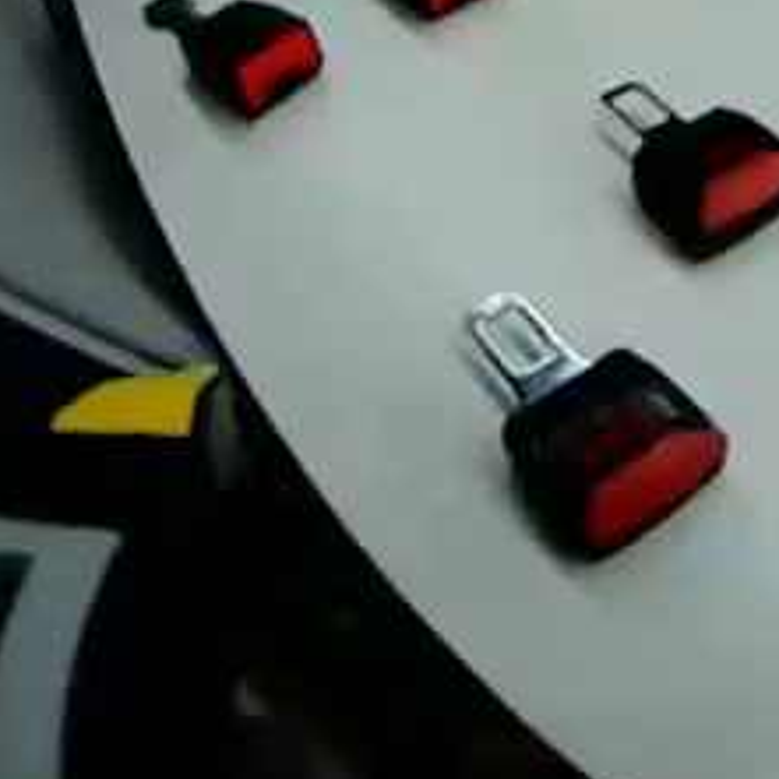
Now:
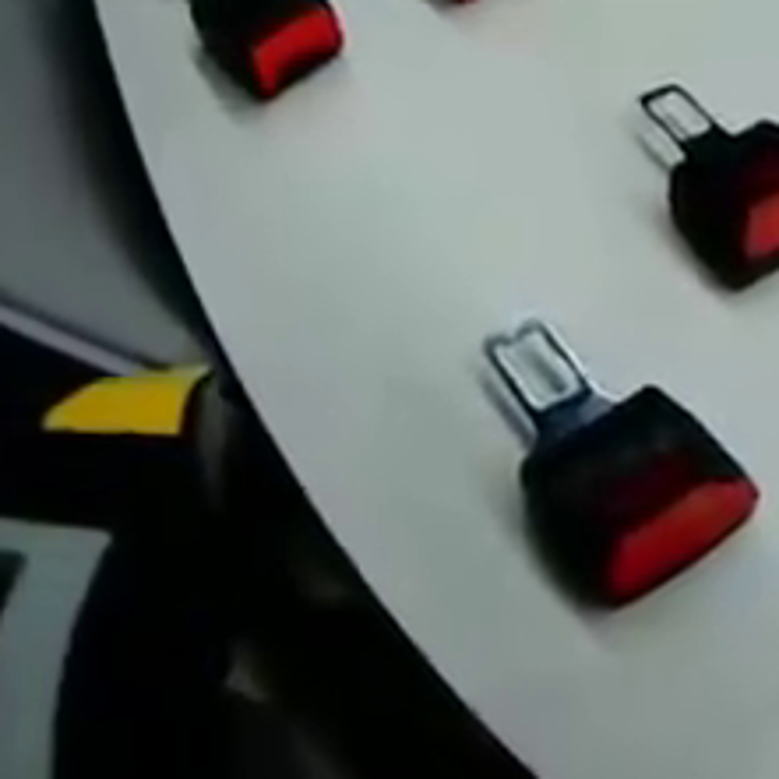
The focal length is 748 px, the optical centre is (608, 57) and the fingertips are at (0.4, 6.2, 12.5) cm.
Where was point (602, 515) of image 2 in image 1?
[580, 468]
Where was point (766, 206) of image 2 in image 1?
[721, 182]
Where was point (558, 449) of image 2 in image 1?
[537, 412]
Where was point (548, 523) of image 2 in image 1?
[531, 483]
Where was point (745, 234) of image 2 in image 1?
[703, 209]
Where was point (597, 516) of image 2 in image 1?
[575, 469]
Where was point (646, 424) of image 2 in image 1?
[619, 383]
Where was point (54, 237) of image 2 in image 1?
[63, 245]
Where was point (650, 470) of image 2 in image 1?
[623, 425]
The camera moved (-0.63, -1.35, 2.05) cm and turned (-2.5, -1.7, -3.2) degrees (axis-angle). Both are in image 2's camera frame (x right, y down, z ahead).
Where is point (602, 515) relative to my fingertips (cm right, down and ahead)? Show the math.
Same point in image 1: (580, 468)
Lens distortion: too large to triangulate
Depth by eye ≈ 15.6 cm
Right of the camera ≈ -0.1 cm
Down from the camera ≈ 11.0 cm
Offset = (right, down, depth) − fingertips = (-0.1, 11.0, 15.6) − (0.4, 6.2, 12.5) = (-0.5, 4.8, 3.1) cm
Between the fingers? no
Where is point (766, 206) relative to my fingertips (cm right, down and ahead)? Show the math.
Same point in image 1: (721, 182)
Lens distortion: small
Corrected for the turn = (721, 182) rotated by (2.5, 1.7, 3.2) degrees = (737, 156)
Shift in y = 156 − 206 = -50 px
Pixels from centre = 156 − 57 = 99 px
Depth = (focal length × move down − pixels from centre × move ahead) ÷ shift = (748 × (-1.35) − 99 × 2.05) ÷ (-50) = (-1009.8 − 202.95) ÷ (-50) = -1212.75 ÷ (-50) = 24.3 cm
Right of the camera ≈ 5.3 cm
Down from the camera ≈ 5.0 cm
Offset = (right, down, depth) − fingertips = (5.3, 5.0, 24.3) − (0.4, 6.2, 12.5) = (4.9, -1.2, 11.8) cm
Between the fingers? no
